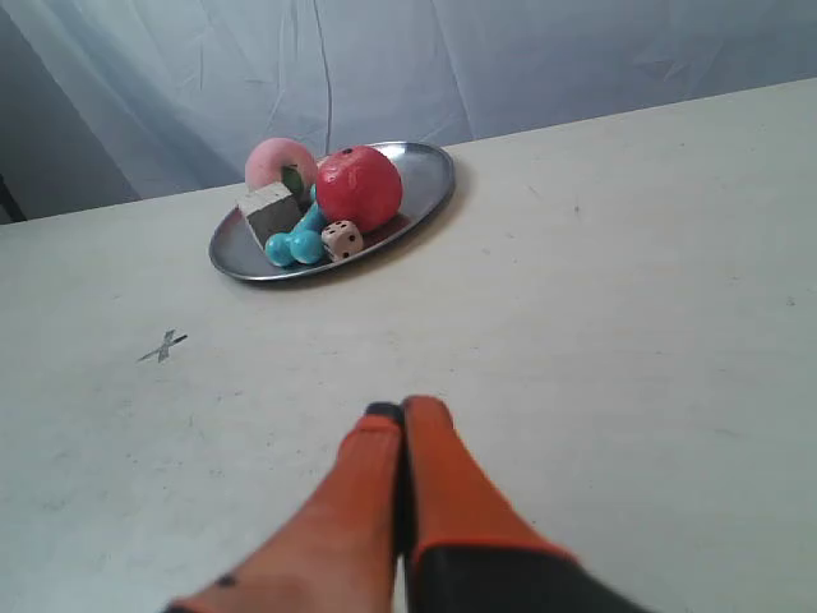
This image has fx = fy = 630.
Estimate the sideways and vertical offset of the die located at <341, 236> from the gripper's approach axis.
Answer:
2.0 in left, 3.2 in down
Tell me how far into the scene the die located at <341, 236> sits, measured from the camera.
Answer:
21.2 in
